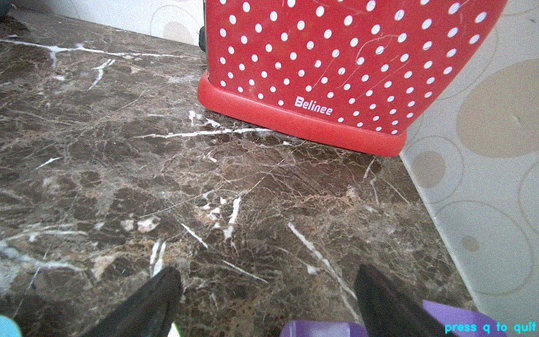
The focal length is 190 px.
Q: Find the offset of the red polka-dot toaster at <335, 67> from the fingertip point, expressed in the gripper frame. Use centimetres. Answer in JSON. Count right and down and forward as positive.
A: {"right_cm": 6.2, "down_cm": -8.7, "forward_cm": 13.9}
